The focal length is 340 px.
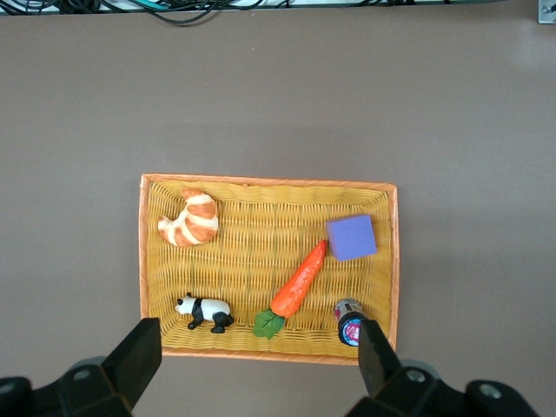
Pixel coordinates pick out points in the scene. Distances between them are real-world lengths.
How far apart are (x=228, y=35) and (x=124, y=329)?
542 mm

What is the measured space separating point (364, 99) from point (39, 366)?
0.735 meters

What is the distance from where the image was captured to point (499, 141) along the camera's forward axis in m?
0.568

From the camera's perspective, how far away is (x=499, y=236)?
0.572 m

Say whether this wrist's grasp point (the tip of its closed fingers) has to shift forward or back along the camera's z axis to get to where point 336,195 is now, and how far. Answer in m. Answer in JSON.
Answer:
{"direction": "forward", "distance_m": 0.373}

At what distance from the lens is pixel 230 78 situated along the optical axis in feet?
1.878

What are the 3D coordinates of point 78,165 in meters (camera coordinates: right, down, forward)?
(-0.351, -0.081, 0.581)

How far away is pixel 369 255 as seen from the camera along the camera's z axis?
1.825ft

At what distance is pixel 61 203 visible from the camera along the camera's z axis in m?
0.583

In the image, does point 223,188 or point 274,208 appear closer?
point 223,188

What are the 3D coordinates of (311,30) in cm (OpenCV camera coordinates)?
(5.2, -30.8, 56.8)

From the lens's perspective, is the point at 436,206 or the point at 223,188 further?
the point at 436,206

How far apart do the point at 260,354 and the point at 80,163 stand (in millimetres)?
443

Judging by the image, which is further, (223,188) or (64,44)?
(64,44)

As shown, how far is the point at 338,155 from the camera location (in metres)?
0.573

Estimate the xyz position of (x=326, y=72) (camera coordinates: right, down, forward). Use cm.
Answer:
(7.7, -23.7, 56.9)

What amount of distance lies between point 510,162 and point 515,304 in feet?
0.805

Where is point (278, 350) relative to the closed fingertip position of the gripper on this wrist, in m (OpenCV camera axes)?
(0.007, 0.157, 0.367)

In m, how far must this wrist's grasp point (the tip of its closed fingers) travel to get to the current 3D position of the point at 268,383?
0.486

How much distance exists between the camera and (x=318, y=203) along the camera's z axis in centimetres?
56.6

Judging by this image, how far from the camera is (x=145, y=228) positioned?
0.522 m

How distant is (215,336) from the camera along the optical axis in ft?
1.809

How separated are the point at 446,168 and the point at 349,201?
17.8cm

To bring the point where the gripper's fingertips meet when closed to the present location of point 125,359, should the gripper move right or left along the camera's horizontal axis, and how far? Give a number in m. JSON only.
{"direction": "left", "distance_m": 0.044}

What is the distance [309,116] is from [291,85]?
6.2 cm
